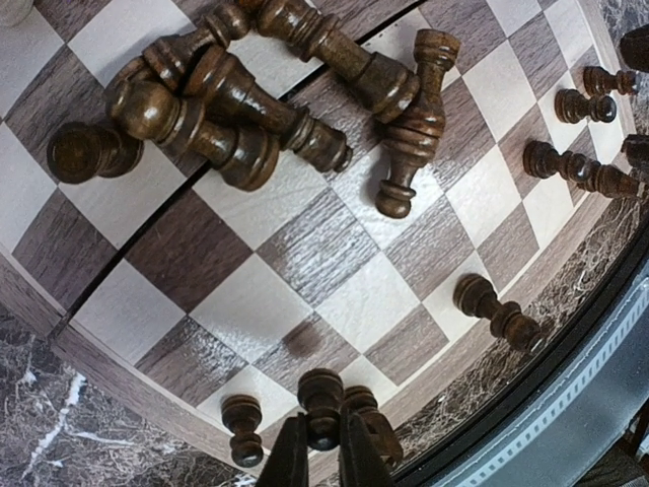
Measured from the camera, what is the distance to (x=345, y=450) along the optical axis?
7.1cm

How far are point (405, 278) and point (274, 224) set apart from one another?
2.06 inches

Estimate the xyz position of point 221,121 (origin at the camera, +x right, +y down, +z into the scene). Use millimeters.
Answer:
(-23, -31, 80)

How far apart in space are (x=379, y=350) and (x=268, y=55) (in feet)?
0.366

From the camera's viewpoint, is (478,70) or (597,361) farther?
(597,361)

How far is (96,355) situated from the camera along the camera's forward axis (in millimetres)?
102

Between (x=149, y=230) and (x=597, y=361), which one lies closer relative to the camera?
(x=149, y=230)

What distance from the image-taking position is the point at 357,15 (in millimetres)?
90

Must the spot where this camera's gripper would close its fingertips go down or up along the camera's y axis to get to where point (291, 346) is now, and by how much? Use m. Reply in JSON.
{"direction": "up", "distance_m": 0.018}

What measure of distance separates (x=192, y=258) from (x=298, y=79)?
0.201 ft

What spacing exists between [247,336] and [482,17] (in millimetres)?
142

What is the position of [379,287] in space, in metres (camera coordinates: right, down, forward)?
(0.023, 0.015, 0.122)

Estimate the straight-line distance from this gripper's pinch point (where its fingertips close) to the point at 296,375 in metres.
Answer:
0.035

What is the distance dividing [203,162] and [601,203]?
0.197 meters

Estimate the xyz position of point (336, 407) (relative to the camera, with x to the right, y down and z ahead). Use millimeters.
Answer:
(6, 49, 97)

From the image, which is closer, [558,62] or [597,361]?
[558,62]

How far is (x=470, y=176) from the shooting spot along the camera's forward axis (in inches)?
4.62

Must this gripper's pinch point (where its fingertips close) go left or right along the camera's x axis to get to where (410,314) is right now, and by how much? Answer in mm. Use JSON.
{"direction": "right", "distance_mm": 34}

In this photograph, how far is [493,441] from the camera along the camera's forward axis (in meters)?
0.230

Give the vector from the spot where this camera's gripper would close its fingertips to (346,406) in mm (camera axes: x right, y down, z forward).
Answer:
(10, 10, 36)

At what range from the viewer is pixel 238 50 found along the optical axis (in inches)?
3.34

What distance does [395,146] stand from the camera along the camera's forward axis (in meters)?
0.094

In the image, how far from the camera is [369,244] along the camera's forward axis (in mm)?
115

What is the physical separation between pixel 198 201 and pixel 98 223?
3.2cm

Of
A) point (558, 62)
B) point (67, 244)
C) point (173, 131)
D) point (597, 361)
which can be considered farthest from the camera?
point (597, 361)

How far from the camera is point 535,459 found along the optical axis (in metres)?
0.278

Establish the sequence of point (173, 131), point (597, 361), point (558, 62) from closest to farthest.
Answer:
1. point (173, 131)
2. point (558, 62)
3. point (597, 361)
